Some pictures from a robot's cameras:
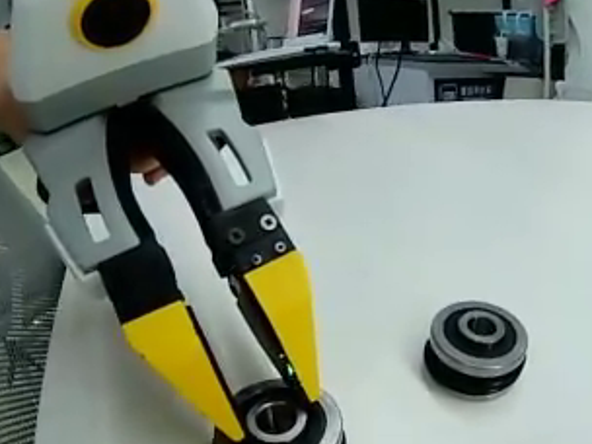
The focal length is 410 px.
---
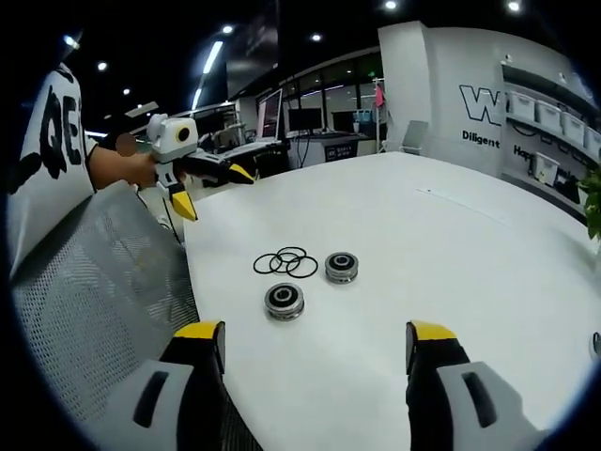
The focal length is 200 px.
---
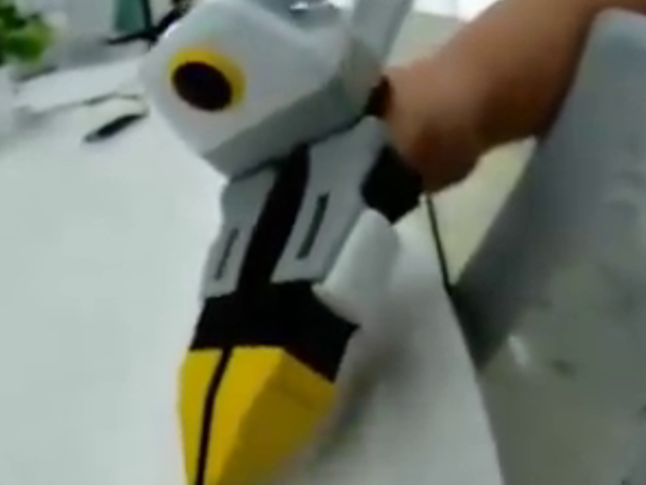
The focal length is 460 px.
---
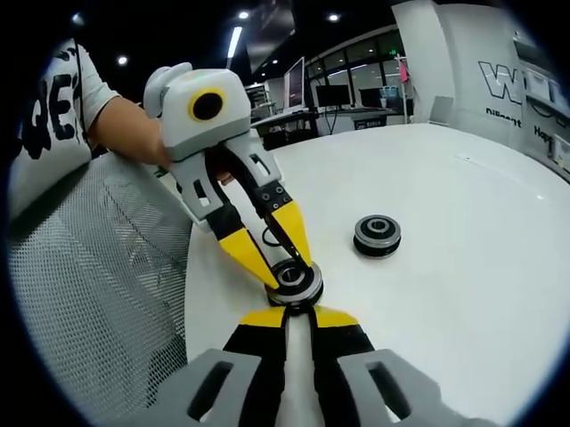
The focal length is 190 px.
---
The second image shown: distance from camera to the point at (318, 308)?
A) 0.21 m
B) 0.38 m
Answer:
A
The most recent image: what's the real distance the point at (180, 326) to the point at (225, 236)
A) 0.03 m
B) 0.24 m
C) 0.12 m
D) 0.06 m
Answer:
C
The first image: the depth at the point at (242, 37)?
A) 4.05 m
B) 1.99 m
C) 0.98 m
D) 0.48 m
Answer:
A
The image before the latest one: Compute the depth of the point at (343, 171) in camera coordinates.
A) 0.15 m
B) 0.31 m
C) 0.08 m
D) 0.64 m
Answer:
A
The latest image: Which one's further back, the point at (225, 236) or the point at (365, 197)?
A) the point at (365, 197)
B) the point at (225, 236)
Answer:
A
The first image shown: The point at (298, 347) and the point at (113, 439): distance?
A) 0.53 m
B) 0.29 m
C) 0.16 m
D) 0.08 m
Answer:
D
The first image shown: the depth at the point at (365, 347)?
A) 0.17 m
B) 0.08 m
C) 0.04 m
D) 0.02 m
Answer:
A
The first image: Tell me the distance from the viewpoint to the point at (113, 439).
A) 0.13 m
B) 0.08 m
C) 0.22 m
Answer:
A
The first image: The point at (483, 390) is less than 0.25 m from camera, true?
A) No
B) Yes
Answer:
B
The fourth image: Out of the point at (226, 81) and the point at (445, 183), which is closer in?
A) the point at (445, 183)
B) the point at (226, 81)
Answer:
B
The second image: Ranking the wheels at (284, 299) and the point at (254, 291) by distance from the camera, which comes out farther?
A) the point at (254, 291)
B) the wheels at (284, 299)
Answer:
A
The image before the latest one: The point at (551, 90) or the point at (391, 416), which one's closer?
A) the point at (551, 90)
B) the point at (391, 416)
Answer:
B
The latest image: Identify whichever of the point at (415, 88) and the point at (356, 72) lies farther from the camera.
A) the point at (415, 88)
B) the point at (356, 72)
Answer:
B
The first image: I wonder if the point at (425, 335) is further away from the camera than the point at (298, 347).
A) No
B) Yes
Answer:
B
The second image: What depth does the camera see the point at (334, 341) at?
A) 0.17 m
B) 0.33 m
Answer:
A
